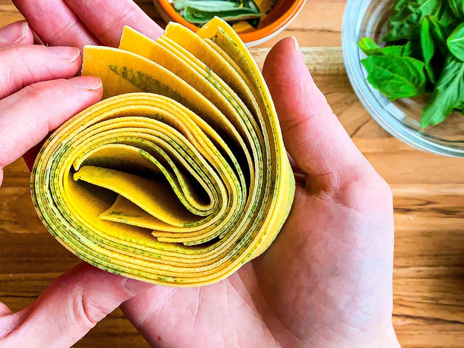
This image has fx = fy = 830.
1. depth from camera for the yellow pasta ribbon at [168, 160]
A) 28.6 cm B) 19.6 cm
A) 28.6 cm
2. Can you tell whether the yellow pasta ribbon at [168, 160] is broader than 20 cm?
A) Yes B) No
B) No
